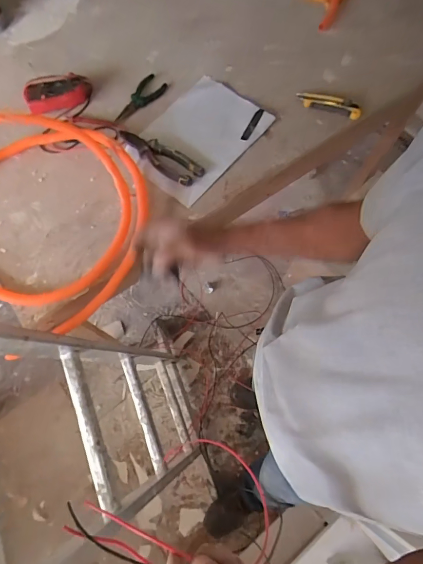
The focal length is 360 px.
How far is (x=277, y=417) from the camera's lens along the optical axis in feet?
1.821

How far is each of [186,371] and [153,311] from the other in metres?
0.283

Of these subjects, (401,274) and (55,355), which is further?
(55,355)

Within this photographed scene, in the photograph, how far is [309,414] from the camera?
17.59 inches

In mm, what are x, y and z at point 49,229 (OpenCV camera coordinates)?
(-331, -108, 741)

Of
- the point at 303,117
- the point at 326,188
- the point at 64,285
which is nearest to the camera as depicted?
the point at 64,285

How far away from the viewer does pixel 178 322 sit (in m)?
1.452

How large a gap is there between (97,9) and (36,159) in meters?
0.461

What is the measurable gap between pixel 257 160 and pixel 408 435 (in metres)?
0.634

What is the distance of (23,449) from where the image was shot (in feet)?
4.338

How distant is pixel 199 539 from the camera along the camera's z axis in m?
1.239

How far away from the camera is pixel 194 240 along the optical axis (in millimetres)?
501

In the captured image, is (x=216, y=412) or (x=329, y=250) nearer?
(x=329, y=250)

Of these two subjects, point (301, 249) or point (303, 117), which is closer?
point (301, 249)

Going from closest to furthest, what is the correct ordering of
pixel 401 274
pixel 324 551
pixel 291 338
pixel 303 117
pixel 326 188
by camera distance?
pixel 401 274 → pixel 291 338 → pixel 303 117 → pixel 324 551 → pixel 326 188

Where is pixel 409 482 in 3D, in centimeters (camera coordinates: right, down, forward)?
(16.0, 16.3, 29.3)

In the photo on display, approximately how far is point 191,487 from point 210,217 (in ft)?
3.345

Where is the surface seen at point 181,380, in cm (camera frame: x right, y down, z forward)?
(-11.6, 37.4, 138.1)

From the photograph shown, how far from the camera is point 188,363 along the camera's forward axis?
1.404m

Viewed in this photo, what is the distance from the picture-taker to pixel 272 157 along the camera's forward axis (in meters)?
0.792

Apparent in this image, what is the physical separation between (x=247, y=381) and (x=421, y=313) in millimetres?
1168

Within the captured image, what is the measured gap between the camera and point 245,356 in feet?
4.729

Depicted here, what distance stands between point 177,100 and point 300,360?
64.5 cm
